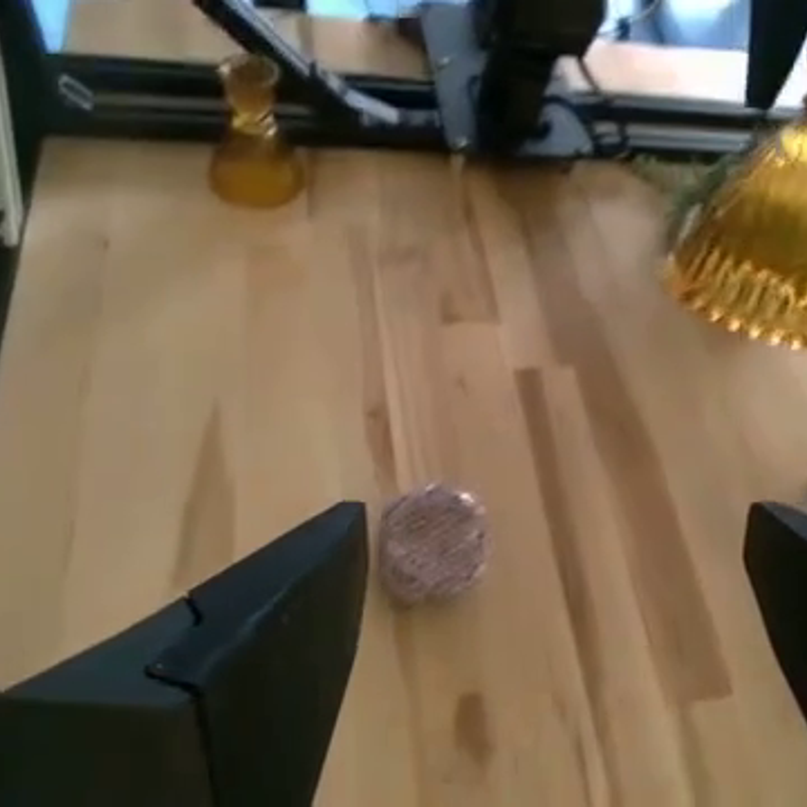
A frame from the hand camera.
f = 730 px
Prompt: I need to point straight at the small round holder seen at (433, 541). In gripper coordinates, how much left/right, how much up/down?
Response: 0.048 m left, 0.147 m down.

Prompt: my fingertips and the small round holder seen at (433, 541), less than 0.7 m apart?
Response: Yes.

